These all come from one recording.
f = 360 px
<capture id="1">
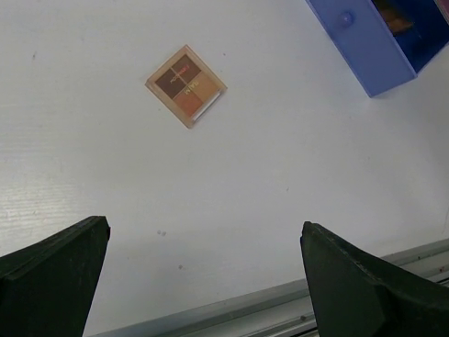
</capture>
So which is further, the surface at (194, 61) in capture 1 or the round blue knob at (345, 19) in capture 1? round blue knob at (345, 19) in capture 1
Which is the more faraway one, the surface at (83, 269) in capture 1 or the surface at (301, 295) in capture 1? surface at (301, 295) in capture 1
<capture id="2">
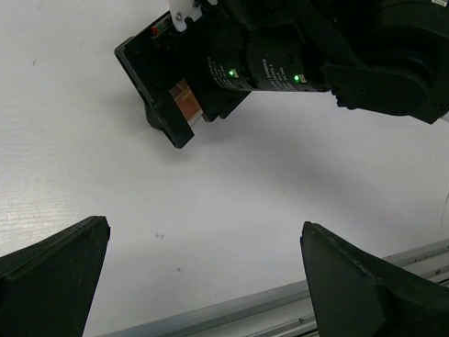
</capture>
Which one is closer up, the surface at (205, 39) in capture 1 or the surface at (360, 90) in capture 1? surface at (205, 39) in capture 1
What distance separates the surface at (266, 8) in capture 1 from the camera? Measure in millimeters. 472
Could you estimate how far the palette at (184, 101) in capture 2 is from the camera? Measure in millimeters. 314
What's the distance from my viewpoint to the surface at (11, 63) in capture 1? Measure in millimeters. 333
